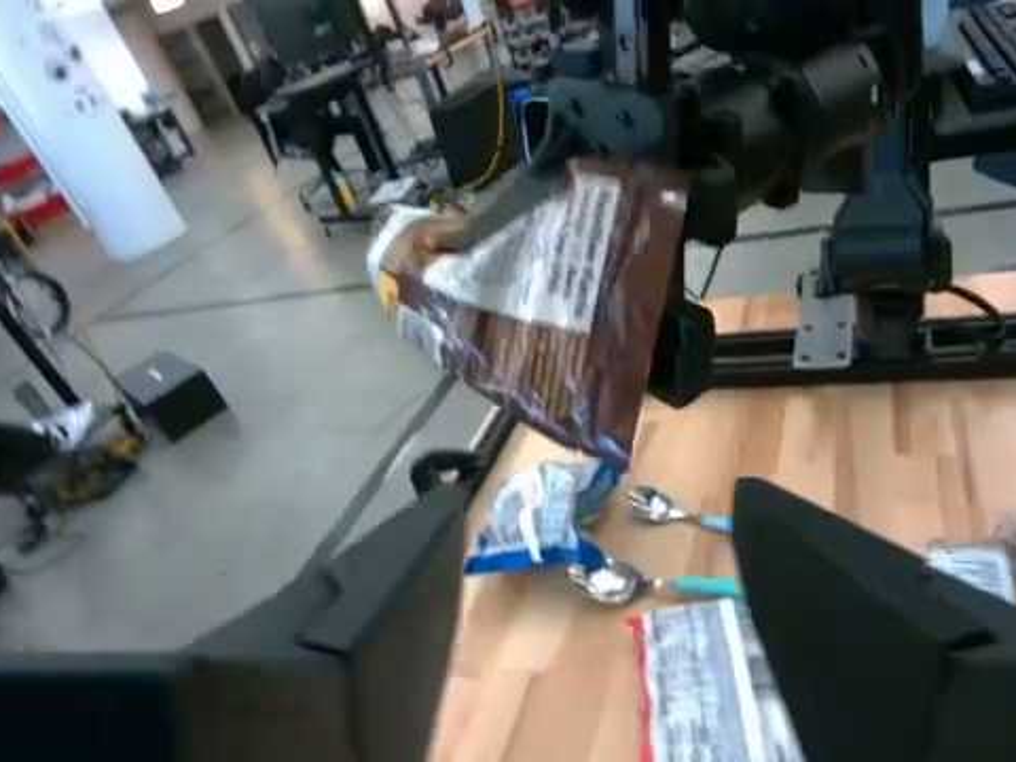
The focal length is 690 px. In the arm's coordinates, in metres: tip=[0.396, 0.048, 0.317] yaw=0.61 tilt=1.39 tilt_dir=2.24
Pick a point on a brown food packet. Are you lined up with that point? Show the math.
Brown food packet: pixel (528, 310)
Where the gripper would land if lowered straight down: below the image
Offset right in the image ≈ -0.013 m
Offset up in the image ≈ 0.087 m
Image right, in the arm's axes = (cos(yaw), sin(yaw)) = (cos(0.61), sin(0.61)) = (0.820, 0.573)
Image up, in the arm's axes = (-sin(yaw), cos(yaw)) = (-0.573, 0.820)
Move = offset right * image right + offset up * image up = -0.013 * (0.820, 0.573) + 0.087 * (-0.573, 0.820) = (-0.061, 0.064) m
New position = tip + move = (0.396, 0.048) + (-0.061, 0.064) = (0.335, 0.112) m
Distance to move = sqrt((-0.061)^2 + 0.064^2) = 0.088 m
Lined up (within 0.02 m)? 0.088 >= 0.02, so no
